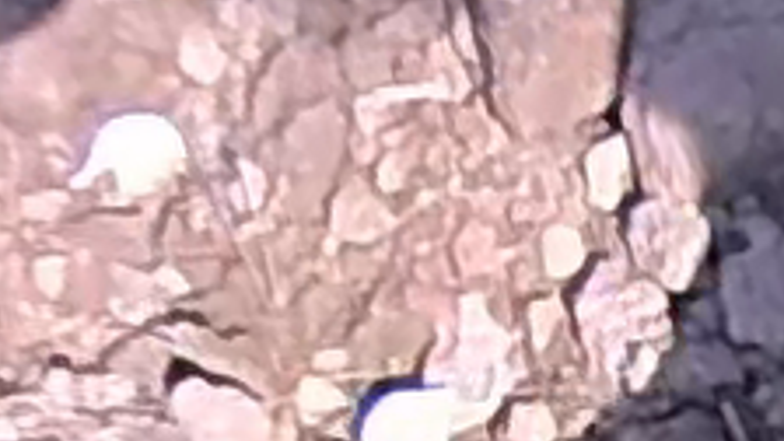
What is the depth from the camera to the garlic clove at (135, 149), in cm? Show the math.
Opposite edges: (76, 167), (185, 166)
True size across the view ≈ 2.5 cm
Apparent size = √((185 - 76)² + (167 - 166)²) = 109 px
Focal length ≈ 2160 px
Distance from the camera = focal length × true size / apparent size = 2160 × 2.5 / 109 = 49.5 cm
